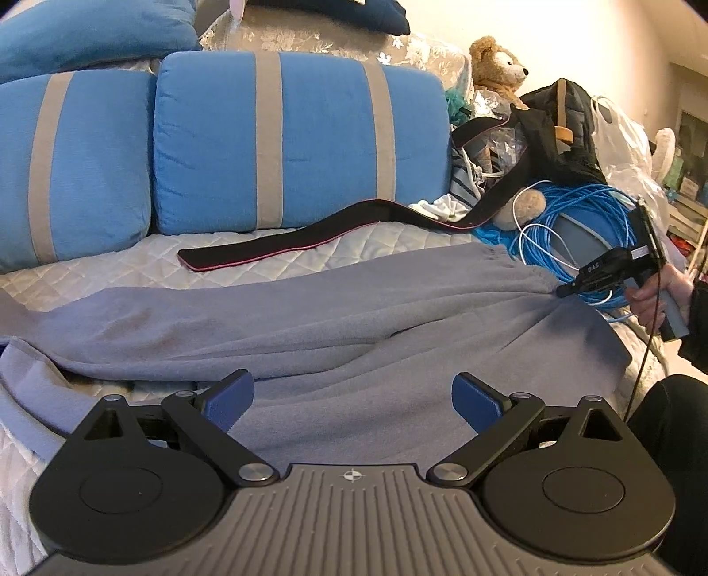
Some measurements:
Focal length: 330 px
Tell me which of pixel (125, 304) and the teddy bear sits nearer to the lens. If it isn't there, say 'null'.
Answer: Pixel (125, 304)
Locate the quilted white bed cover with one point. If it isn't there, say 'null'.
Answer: (132, 262)
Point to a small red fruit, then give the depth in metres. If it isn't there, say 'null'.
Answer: null
